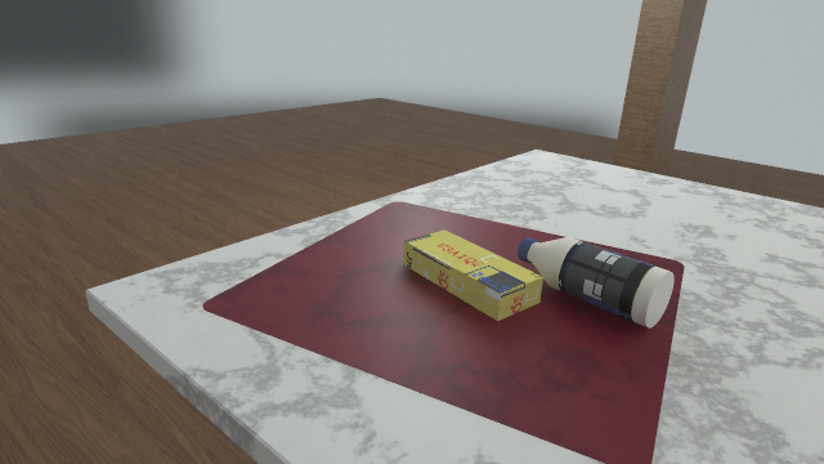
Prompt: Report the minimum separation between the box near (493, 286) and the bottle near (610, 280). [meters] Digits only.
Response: 0.020

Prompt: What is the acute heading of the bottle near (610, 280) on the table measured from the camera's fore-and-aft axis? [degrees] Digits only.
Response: 45

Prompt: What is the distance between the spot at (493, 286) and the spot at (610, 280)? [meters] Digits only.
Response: 0.123

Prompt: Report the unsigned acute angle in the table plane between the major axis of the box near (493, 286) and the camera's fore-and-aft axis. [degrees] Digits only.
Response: 39

